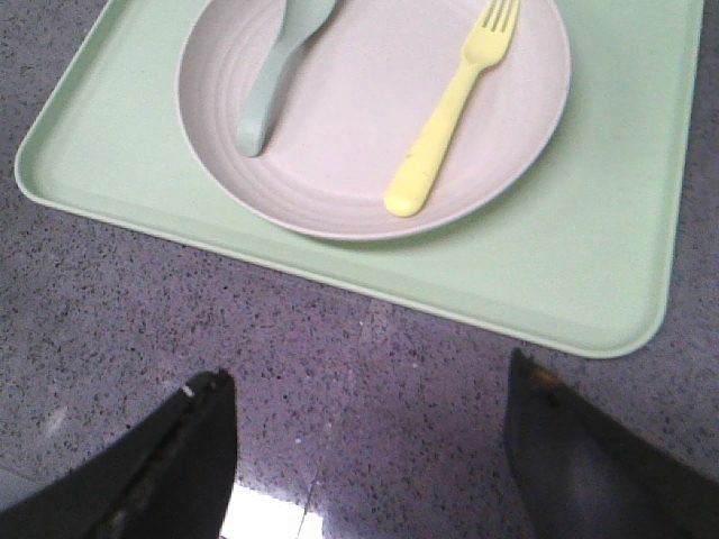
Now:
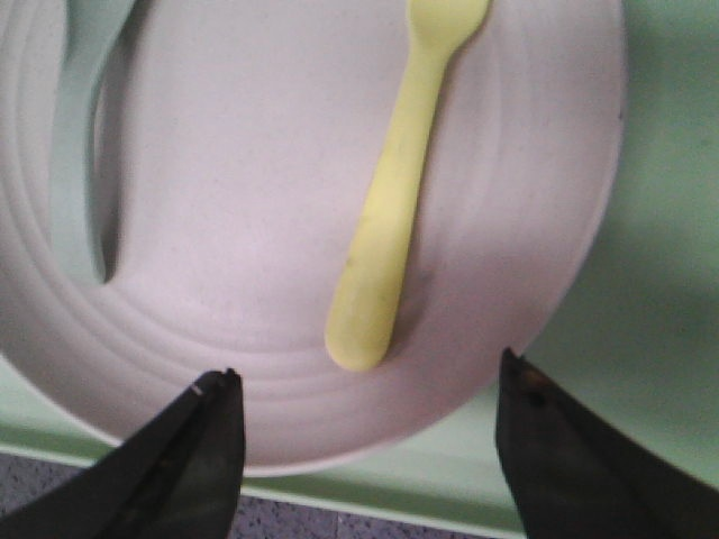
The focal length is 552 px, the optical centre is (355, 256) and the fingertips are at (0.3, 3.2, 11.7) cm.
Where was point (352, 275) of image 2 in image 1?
[409, 161]
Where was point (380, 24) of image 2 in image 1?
[445, 57]
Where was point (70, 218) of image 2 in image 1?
[254, 117]
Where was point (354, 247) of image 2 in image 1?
[413, 148]
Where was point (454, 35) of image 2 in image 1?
[485, 61]
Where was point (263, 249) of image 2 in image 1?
[354, 151]
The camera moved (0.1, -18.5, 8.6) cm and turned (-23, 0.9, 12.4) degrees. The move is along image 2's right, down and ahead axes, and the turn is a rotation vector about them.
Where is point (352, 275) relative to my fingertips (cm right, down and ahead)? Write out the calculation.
In image 1: (409, 161)
Lens distortion: small
Without the rotation = (409, 161) rotated by (23, -0.9, -12.4) degrees = (356, -108)
Shift in y = -108 − 275 = -383 px
Pixels from centre = -108 − 256 = -364 px
Depth = (focal length × move down − pixels from centre × move ahead) ÷ shift = (552 × (-18.5) − (-364) × 8.6) ÷ (-383) = (-10212 − (-3130.4)) ÷ (-383) = -7081.6 ÷ (-383) = 18.5 cm
Right of the camera = (x − centre x) × depth ÷ focal length = (352 − 355) × 18.5 ÷ 552 = -0.1 cm
Down from the camera = (y − centre y) × depth ÷ focal length = (275 − 256) × 18.5 ÷ 552 = 0.6 cm
From the fingertips = (right, down, depth) − fingertips = (-0.1, 0.6, 18.5) − (0.3, 3.2, 11.7) = (-0.4, -2.6, 6.8) cm
Would closing now pinch that exact spot? no
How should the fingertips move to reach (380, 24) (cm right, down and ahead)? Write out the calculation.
In image 1: (445, 57)
Lens distortion: small
Without the rotation = (445, 57) rotated by (23, -0.9, -12.4) degrees = (374, -273)
Shift in y = -273 − 24 = -297 px
Pixels from centre = -273 − 256 = -529 px
Depth = (focal length × move down − pixels from centre × move ahead) ÷ shift = (552 × (-18.5) − (-529) × 8.6) ÷ (-297) = (-10212 − (-4549.4)) ÷ (-297) = -5662.6 ÷ (-297) = 19.1 cm
Right of the camera = (x − centre x) × depth ÷ focal length = (380 − 355) × 19.1 ÷ 552 = 0.9 cm
Down from the camera = (y − centre y) × depth ÷ focal length = (24 − 256) × 19.1 ÷ 552 = -8.0 cm
From the fingertips = (right, down, depth) − fingertips = (0.9, -8.0, 19.1) − (0.3, 3.2, 11.7) = (0.6, -11.2, 7.4) cm
Would closing now pinch that exact spot? no
